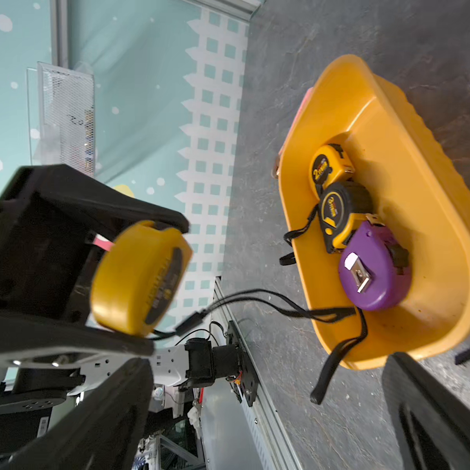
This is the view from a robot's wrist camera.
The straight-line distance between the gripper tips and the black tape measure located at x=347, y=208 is 20 cm.
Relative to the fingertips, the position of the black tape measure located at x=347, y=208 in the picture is higher.
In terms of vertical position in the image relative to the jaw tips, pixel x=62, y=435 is further down.
